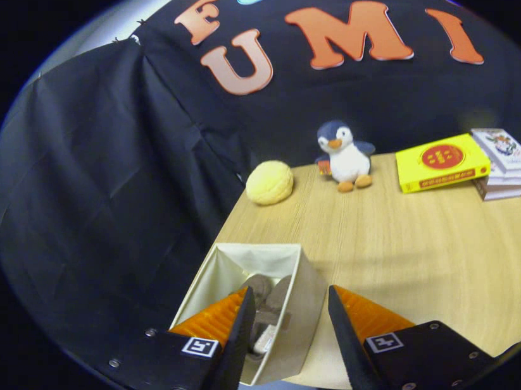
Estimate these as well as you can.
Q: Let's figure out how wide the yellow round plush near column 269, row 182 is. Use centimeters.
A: The width across the yellow round plush near column 269, row 182 works out to 15.3 centimeters.
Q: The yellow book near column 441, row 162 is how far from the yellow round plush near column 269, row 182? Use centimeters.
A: The actual distance between the yellow round plush near column 269, row 182 and the yellow book near column 441, row 162 is close to 51.0 centimeters.
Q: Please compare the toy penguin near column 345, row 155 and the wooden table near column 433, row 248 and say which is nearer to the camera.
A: Of the toy penguin near column 345, row 155 and the wooden table near column 433, row 248, nearest the camera position is the wooden table.
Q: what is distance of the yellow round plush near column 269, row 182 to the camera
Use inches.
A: Seen from the camera, the yellow round plush near column 269, row 182 lies at a depth of 25.2 inches.
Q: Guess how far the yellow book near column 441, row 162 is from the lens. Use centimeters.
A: The yellow book near column 441, row 162 is at a depth of 42.9 centimeters.
